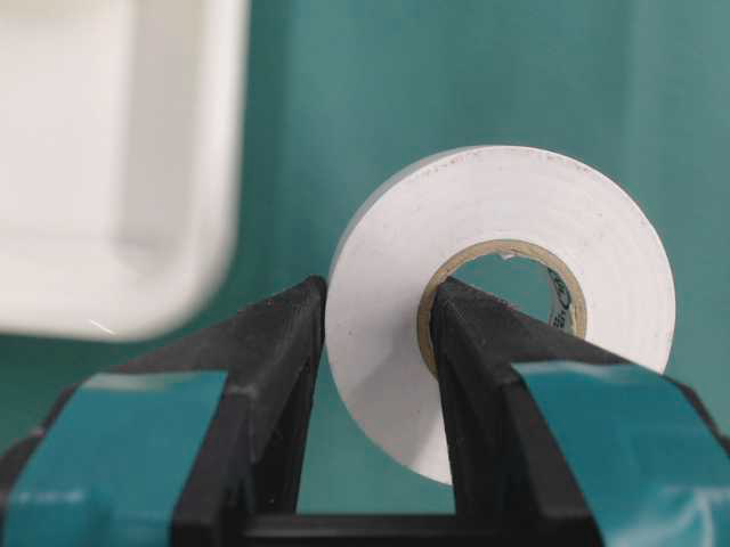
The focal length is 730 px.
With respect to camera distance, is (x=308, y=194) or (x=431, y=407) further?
(x=308, y=194)

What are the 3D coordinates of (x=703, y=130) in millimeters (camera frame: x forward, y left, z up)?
(249, -121, 48)

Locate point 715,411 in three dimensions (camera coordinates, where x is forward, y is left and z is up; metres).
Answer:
(0.240, -0.121, -0.048)

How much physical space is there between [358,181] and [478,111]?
0.156ft

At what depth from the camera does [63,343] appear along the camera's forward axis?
0.23 m

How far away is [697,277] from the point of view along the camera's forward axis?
244mm

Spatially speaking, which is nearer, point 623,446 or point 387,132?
point 623,446

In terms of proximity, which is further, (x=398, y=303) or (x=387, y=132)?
(x=387, y=132)

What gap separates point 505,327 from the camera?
108 millimetres

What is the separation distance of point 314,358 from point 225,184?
0.239ft

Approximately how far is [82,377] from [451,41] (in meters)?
0.16

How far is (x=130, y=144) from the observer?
0.23m

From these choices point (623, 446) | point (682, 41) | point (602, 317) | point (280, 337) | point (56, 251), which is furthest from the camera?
point (682, 41)

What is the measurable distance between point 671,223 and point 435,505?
123mm

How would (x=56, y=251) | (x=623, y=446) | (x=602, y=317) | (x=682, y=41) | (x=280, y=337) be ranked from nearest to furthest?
(x=623, y=446), (x=280, y=337), (x=602, y=317), (x=56, y=251), (x=682, y=41)

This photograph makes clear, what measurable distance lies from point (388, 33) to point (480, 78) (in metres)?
0.04

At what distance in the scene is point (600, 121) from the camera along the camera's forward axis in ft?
0.81

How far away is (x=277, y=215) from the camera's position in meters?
0.24

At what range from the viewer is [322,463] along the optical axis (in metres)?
0.23

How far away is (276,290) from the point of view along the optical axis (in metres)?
0.23

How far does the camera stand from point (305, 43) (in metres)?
0.24

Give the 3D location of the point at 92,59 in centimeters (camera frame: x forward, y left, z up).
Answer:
(23.5, 8.4, 6.8)

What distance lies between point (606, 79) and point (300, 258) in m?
0.12
